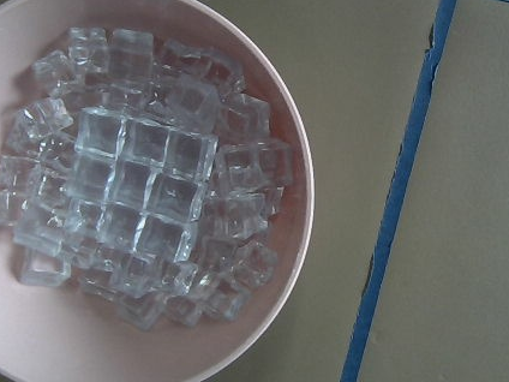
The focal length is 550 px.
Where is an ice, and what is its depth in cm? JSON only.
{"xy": [5, 203], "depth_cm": 31.2}
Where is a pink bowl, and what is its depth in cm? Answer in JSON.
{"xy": [59, 341], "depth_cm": 30.2}
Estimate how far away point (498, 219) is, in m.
0.348
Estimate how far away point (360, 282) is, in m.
0.353
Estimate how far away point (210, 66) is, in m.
0.306
